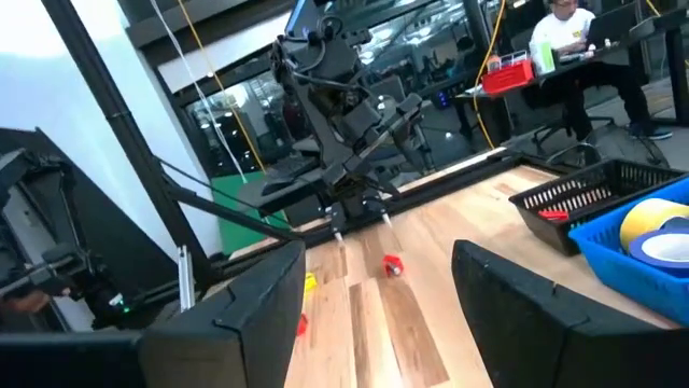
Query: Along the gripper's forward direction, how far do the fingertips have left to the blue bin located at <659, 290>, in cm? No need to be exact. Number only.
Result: 13
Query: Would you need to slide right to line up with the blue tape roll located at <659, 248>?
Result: yes
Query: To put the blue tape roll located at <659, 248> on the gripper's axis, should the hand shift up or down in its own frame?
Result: down
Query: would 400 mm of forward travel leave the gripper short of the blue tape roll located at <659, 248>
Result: no
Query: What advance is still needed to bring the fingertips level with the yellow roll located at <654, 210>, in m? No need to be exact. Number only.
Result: 0.20
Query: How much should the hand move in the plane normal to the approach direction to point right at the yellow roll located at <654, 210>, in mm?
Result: right by 275, down by 71
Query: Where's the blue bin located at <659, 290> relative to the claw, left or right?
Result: right
